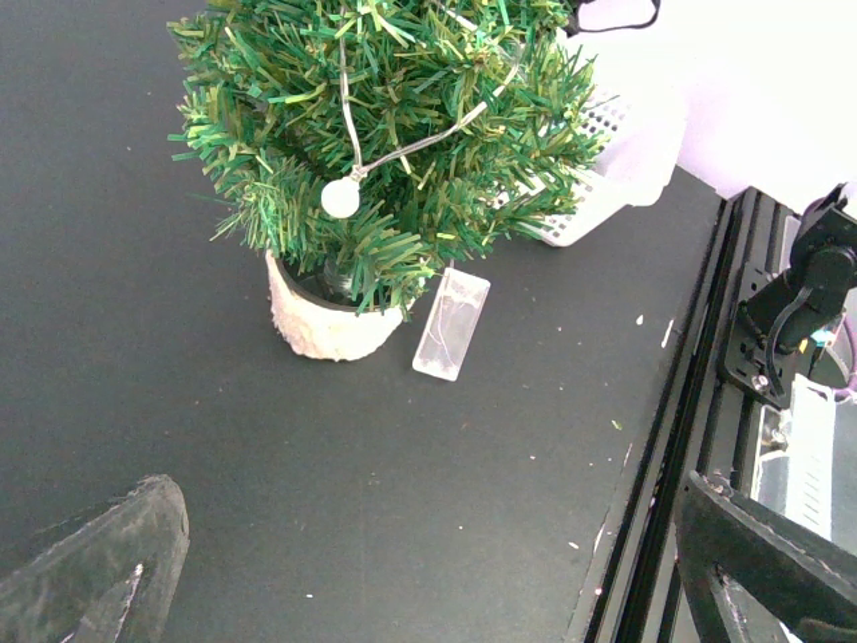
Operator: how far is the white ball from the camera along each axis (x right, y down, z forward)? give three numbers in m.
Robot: (-0.036, -0.052, 0.211)
